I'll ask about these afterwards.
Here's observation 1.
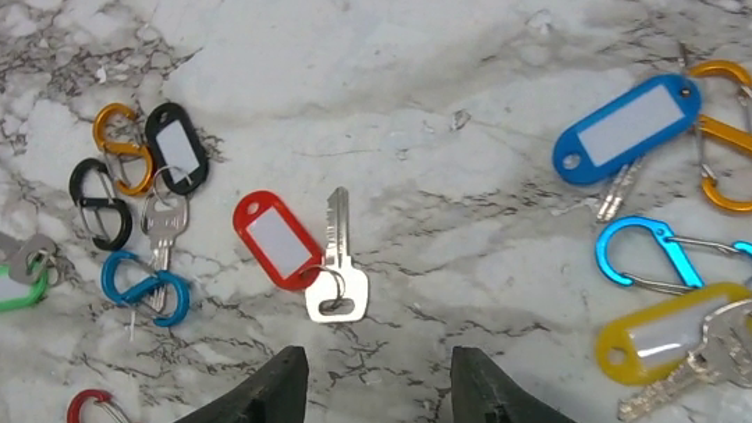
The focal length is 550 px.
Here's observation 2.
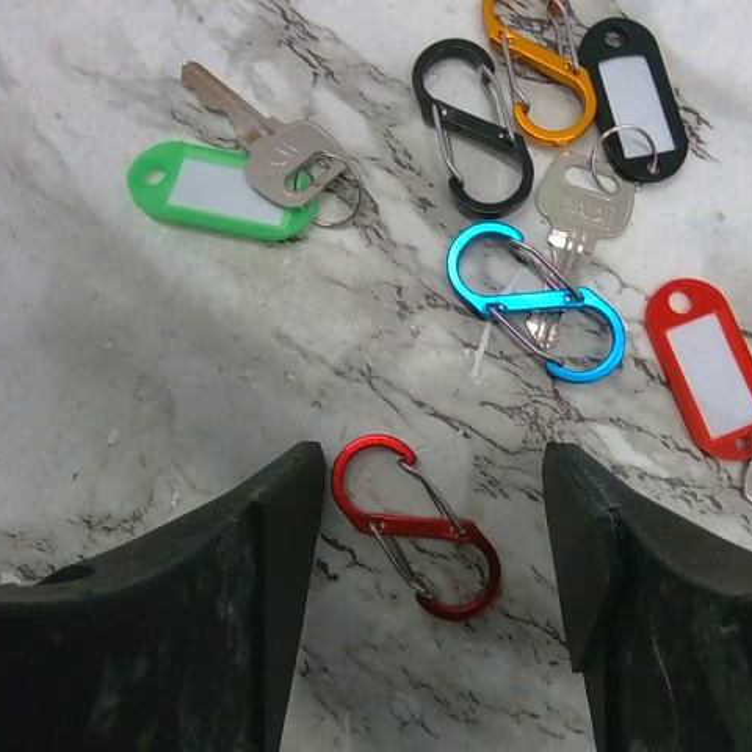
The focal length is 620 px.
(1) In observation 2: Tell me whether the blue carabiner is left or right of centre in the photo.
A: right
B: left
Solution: A: right
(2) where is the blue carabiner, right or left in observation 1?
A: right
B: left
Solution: B: left
